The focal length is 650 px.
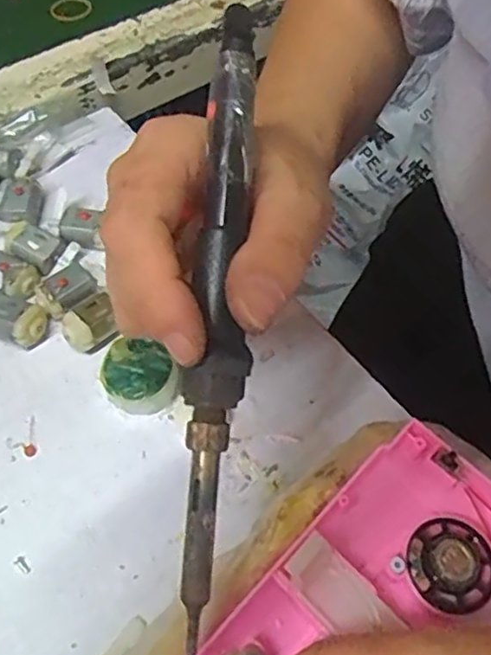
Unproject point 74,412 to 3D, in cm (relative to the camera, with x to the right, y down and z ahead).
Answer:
(-7.6, 3.6, 29.7)

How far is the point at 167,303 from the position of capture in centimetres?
18.3

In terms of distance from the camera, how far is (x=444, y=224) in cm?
37.4

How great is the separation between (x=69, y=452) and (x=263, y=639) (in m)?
0.112

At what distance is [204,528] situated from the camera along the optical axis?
195 mm

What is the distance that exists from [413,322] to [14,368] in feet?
0.708

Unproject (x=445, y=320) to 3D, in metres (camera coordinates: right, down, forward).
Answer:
(0.113, -0.006, 0.371)

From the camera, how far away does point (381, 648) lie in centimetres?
17.8

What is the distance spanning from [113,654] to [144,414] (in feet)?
0.296

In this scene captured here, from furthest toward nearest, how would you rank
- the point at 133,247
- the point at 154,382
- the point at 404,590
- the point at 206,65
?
the point at 206,65
the point at 154,382
the point at 404,590
the point at 133,247

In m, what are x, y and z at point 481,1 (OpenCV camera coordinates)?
(0.088, -0.122, 0.228)

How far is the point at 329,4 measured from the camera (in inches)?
13.42

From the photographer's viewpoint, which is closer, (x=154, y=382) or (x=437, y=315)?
(x=154, y=382)

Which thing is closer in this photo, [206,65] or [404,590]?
[404,590]

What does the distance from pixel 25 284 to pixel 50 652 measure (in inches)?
6.18

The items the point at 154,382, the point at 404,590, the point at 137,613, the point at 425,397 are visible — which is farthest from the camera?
the point at 425,397

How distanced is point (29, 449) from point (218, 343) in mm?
133

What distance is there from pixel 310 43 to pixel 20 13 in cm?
26.7

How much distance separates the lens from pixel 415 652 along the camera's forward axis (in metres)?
0.173

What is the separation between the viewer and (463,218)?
271 millimetres

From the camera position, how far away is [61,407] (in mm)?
298

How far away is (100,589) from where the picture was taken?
0.852 ft
